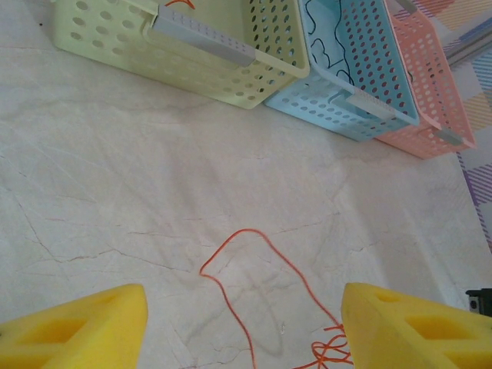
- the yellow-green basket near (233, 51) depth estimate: 23 centimetres
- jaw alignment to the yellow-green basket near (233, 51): left 1 centimetre, up 6 centimetres
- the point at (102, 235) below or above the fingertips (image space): above
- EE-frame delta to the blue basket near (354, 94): right 12 centimetres, up 2 centimetres, forward 25 centimetres
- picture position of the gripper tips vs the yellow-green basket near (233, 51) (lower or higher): lower
